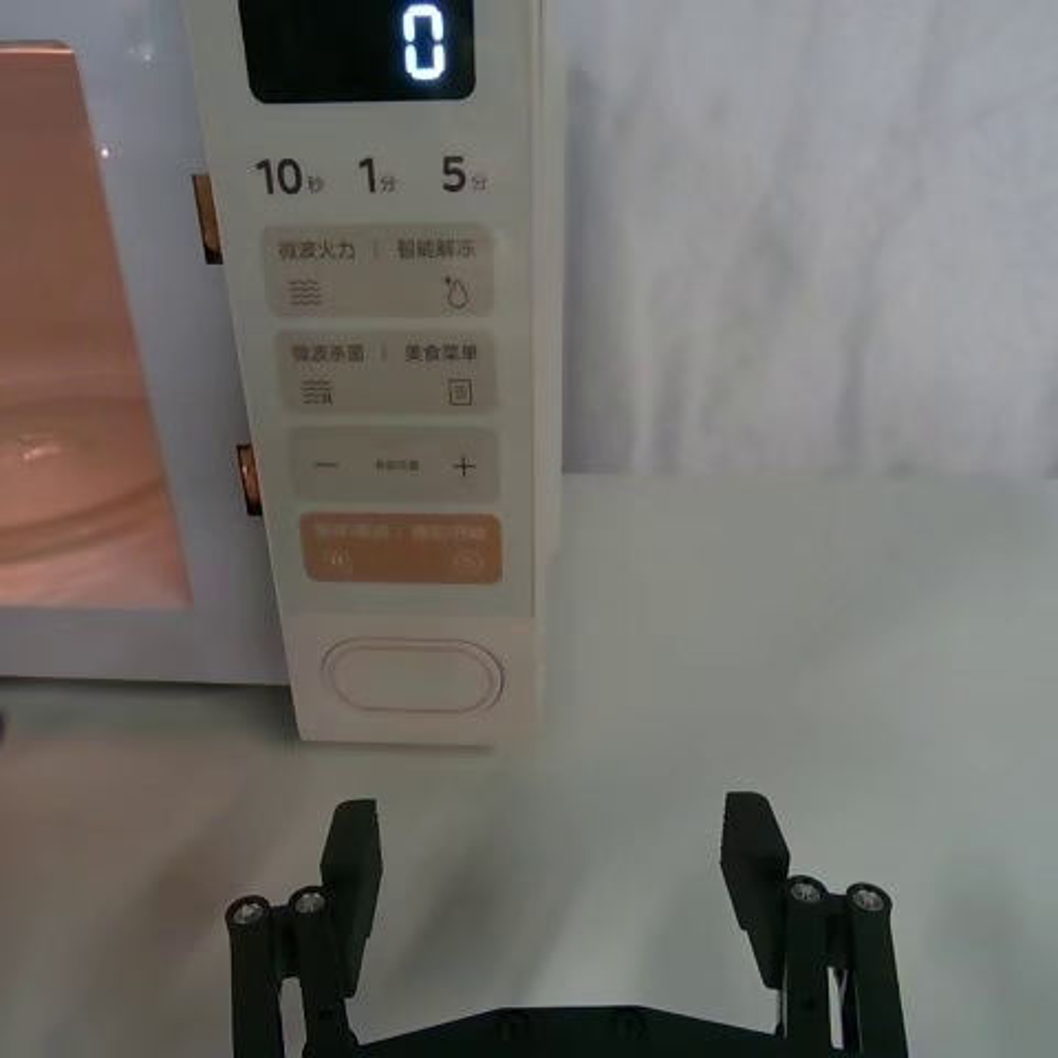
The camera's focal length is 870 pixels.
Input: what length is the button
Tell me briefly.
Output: Maybe 5.7 cm.
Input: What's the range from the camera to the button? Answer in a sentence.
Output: Its depth is about 27.4 cm.
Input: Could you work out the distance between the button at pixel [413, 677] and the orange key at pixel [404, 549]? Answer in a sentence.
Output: They're about 4.6 cm apart.
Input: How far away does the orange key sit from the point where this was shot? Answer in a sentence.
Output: The orange key sits about 25.3 cm away.
